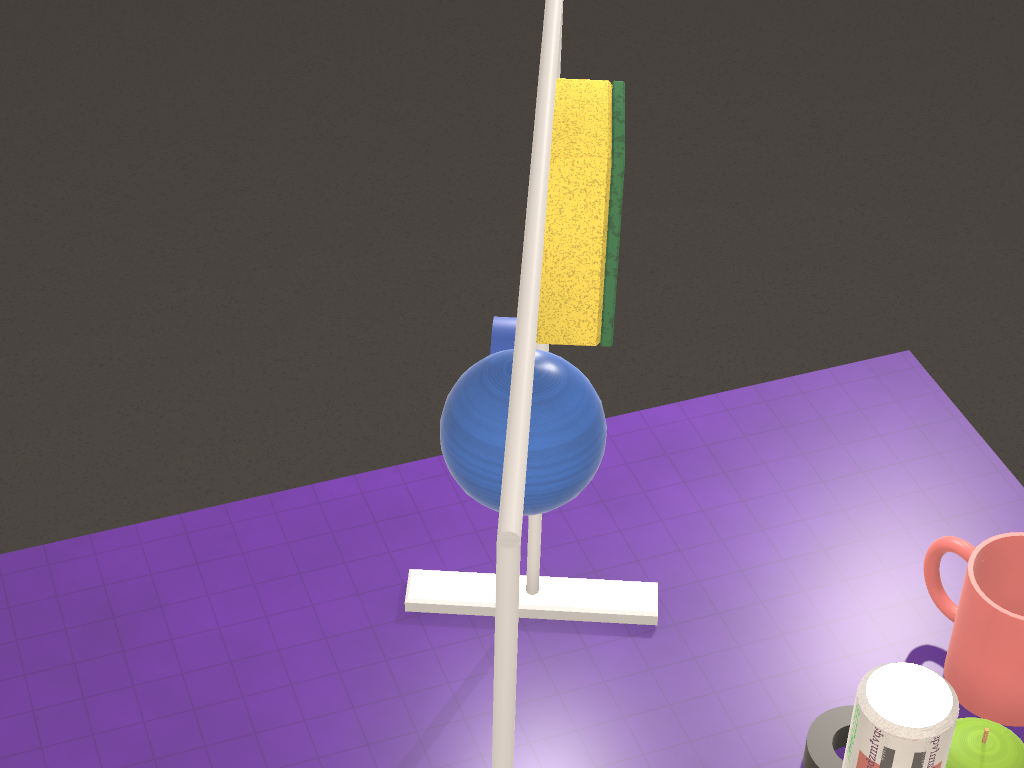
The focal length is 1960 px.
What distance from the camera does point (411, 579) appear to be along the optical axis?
125.3 centimetres

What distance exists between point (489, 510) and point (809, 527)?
0.21 m

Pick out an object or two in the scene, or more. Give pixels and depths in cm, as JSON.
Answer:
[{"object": "sponge", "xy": [583, 214], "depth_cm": 89.9}, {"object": "ball", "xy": [552, 431], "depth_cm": 75.3}]

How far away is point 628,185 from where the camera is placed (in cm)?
296.7

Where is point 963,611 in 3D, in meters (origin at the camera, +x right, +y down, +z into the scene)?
(0.269, 0.135, 1.169)

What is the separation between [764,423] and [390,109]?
1.82 meters

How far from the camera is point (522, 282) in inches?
30.24

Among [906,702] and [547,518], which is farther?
[547,518]

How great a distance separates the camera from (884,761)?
1.02m

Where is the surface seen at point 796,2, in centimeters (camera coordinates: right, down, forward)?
(49.6, -66.6, 342.5)

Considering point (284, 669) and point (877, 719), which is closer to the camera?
point (877, 719)

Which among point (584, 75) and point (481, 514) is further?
point (584, 75)

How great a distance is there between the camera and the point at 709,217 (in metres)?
2.90

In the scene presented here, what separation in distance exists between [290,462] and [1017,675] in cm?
143.1

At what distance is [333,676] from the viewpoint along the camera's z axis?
120.3cm

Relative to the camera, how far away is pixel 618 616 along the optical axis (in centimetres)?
123.6

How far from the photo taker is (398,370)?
261.1 centimetres

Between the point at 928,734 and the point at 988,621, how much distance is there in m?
0.16
